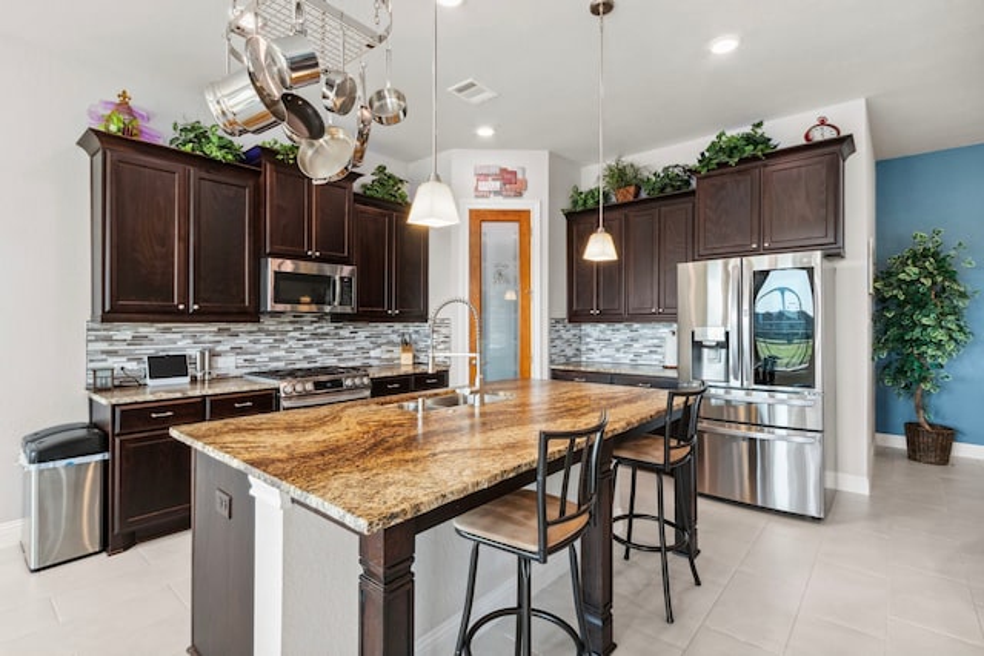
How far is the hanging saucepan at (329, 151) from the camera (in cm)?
191.0
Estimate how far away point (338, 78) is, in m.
1.887
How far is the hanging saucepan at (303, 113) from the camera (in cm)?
162.6
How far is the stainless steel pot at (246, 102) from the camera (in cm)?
150.6
